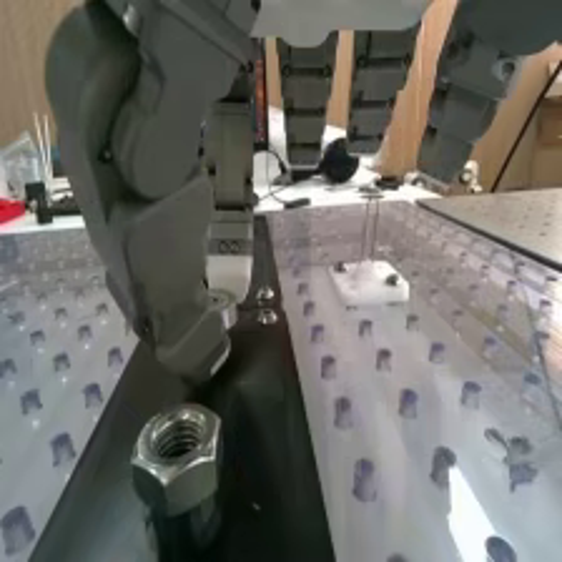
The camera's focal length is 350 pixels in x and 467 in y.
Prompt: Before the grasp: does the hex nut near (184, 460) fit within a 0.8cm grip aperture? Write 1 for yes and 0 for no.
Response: 0

